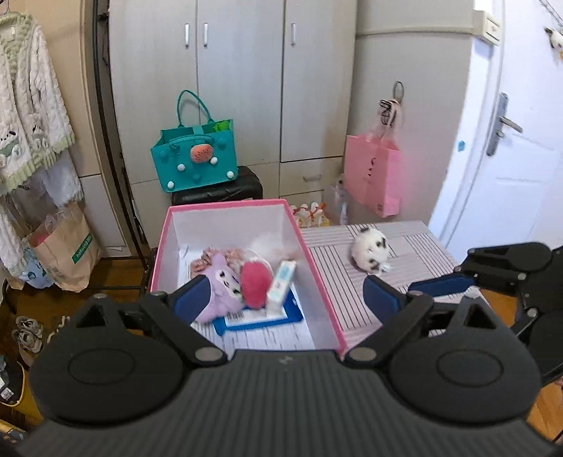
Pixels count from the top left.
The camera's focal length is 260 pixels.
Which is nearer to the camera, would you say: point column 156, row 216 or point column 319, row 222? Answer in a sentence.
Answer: Checking point column 156, row 216 against point column 319, row 222, the one with less depth is point column 156, row 216.
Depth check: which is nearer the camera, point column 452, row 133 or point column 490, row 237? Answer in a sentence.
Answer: Looking at point column 452, row 133 and point column 490, row 237, the camera sits closer to point column 452, row 133.
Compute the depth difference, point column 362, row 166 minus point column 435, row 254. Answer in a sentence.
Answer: Measured from the camera, point column 362, row 166 sits behind point column 435, row 254 by 0.51 m.
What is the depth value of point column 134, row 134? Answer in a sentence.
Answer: In camera coordinates, point column 134, row 134 has a depth of 0.91 m.
